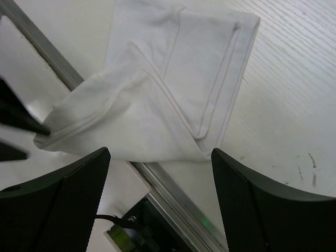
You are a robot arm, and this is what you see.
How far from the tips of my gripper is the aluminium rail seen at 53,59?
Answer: 30.2 cm
